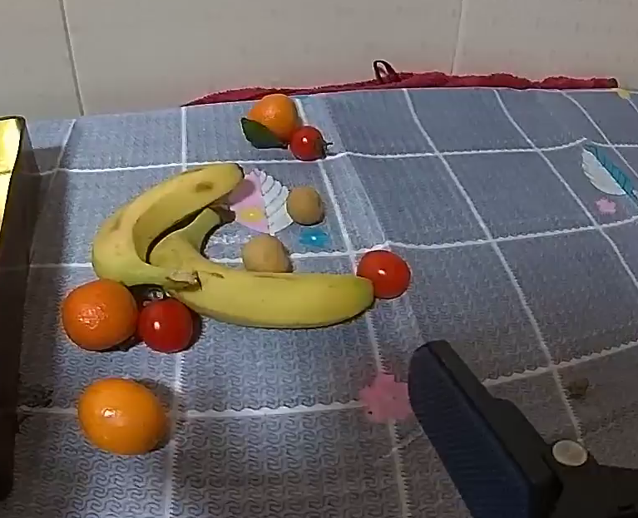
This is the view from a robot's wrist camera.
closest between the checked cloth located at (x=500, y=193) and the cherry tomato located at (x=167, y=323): cherry tomato
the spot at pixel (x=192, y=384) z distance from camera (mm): 253
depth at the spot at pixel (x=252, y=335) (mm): 279
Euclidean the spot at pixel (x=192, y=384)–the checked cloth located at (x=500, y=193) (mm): 275
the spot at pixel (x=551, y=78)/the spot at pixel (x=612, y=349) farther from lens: spot at pixel (x=551, y=78)
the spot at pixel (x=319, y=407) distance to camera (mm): 252
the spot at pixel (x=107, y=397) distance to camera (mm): 206
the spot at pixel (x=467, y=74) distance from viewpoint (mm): 534
